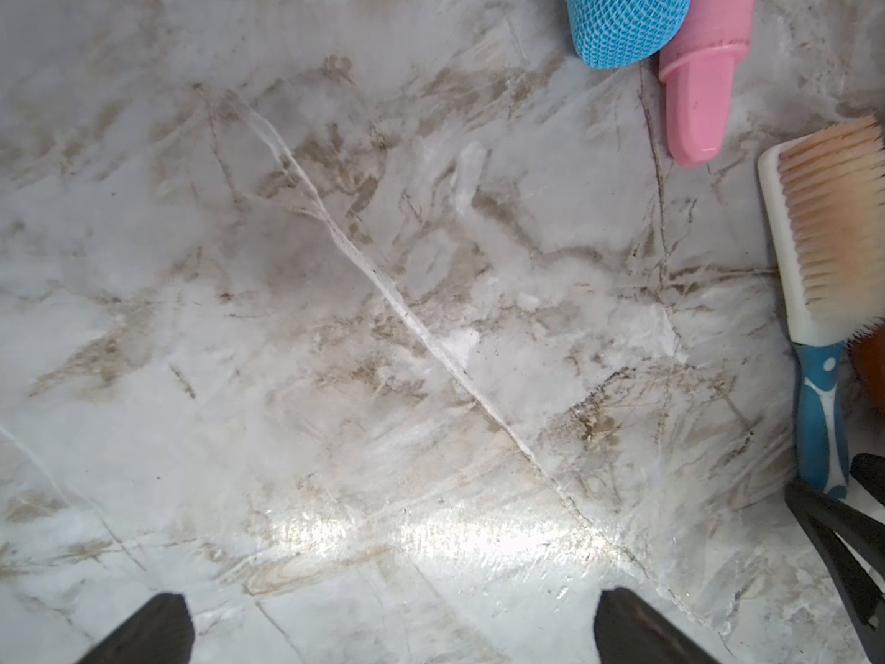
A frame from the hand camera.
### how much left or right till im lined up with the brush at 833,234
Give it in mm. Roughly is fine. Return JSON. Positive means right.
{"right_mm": 202}

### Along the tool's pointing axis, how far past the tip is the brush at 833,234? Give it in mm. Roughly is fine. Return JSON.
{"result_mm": 137}

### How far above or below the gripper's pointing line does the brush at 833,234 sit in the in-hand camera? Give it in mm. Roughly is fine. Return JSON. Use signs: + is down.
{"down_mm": -56}

